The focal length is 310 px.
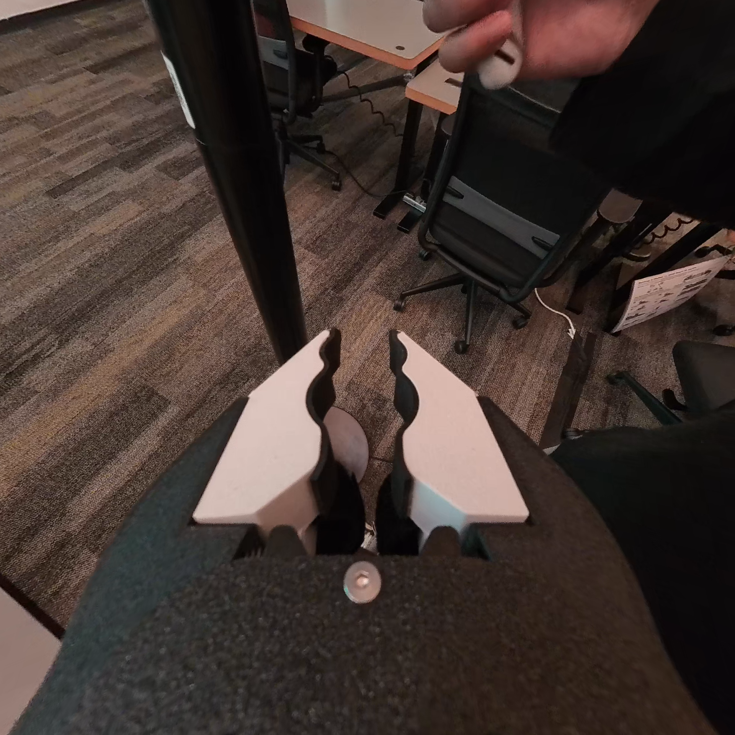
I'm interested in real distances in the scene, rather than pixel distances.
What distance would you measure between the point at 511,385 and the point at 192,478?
153.8 cm

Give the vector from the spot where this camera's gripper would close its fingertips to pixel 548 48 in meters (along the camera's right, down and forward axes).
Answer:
(0.108, -0.175, 0.031)

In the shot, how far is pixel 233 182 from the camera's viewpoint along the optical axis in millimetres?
208

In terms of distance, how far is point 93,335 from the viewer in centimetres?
136.0

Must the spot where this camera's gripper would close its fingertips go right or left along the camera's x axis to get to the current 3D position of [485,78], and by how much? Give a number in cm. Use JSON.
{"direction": "right", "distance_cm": 7.3}

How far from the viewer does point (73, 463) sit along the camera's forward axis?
44.48 inches

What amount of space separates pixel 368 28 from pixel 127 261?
4.879ft

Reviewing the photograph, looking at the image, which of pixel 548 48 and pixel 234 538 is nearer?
pixel 234 538

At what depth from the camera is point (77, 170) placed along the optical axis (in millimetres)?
1804

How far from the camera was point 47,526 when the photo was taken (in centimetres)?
104.1

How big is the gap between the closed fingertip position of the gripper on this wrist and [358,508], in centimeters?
102.3

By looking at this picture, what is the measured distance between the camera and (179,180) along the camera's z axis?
1847 millimetres

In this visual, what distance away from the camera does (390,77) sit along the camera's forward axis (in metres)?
2.56

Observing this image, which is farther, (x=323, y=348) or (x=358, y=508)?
(x=358, y=508)

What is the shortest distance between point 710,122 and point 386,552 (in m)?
0.48

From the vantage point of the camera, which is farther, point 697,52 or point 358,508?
point 358,508

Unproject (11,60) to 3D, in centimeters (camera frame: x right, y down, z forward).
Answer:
(-259.4, -223.4, 224.5)

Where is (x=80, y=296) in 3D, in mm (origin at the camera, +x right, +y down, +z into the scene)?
(-1342, -332, 1441)

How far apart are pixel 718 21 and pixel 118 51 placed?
3.90 metres

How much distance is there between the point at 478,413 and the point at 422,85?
158.3cm

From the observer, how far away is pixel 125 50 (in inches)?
96.70

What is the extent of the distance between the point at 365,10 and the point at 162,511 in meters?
1.96

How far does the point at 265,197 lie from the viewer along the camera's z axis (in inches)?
8.84

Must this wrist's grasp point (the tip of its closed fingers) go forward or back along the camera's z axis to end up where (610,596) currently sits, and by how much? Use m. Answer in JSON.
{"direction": "back", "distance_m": 0.101}

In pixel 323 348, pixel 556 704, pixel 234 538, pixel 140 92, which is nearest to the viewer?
pixel 556 704

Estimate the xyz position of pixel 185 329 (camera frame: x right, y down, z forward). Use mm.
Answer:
(-834, -177, 1415)

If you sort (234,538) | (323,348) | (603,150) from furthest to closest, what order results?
(603,150) > (323,348) > (234,538)
